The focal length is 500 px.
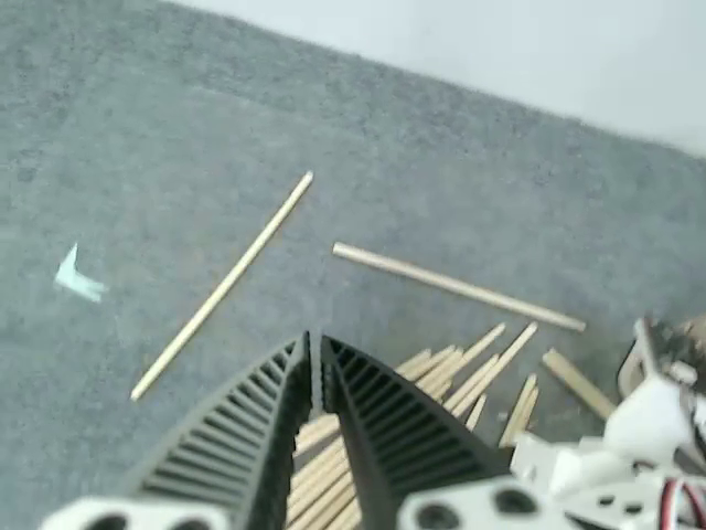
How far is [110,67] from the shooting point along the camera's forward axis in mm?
291

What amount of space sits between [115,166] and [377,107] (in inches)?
6.49

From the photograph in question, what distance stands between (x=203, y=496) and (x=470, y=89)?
0.338 meters

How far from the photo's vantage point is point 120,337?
10.29 inches

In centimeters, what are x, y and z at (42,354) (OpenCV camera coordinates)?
(-15.1, 4.7, 25.3)

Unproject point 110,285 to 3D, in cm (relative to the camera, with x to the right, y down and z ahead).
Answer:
(-12.2, 1.3, 26.4)

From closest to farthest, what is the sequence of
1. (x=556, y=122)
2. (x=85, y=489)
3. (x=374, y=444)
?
1. (x=374, y=444)
2. (x=85, y=489)
3. (x=556, y=122)

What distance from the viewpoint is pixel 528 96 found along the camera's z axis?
0.373 metres

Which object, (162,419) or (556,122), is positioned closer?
(162,419)

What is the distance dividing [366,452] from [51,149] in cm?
26.3

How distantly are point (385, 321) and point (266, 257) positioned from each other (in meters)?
0.081

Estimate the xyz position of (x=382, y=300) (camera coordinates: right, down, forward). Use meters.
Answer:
(0.023, 0.025, 0.304)

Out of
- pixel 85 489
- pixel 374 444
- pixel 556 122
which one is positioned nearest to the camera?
pixel 374 444

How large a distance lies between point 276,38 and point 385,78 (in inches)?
2.97

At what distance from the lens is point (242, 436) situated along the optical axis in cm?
9.2

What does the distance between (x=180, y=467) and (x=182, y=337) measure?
0.637 feet

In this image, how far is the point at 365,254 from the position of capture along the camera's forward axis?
12.05 inches

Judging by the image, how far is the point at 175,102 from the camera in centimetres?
29.2

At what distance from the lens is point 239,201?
0.955ft

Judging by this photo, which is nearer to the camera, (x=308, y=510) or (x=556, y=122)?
(x=308, y=510)

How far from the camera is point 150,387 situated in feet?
0.858

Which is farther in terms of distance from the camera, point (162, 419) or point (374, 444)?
point (162, 419)

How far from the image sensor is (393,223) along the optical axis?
31.7 cm
